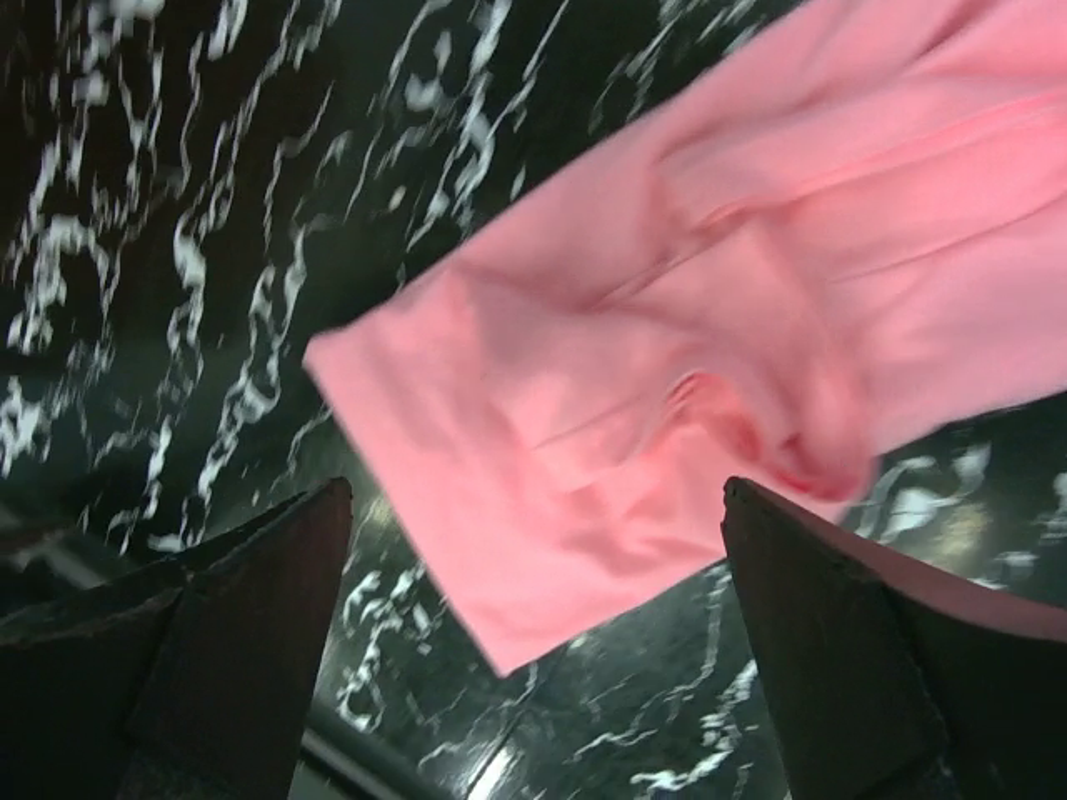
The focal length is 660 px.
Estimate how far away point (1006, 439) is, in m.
0.26
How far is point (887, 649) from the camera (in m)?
0.08
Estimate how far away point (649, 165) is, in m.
0.27
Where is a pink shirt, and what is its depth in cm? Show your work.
Location: (802, 270)
Endpoints: (647, 114), (857, 495)
Size in the image = sqrt((857 - 647)^2 + (495 - 114)^2) = 435 px
Physical size: about 17.6 cm
Depth = focal length * physical size / size in the image = 660 * 17.6 / 435 = 26.7 cm
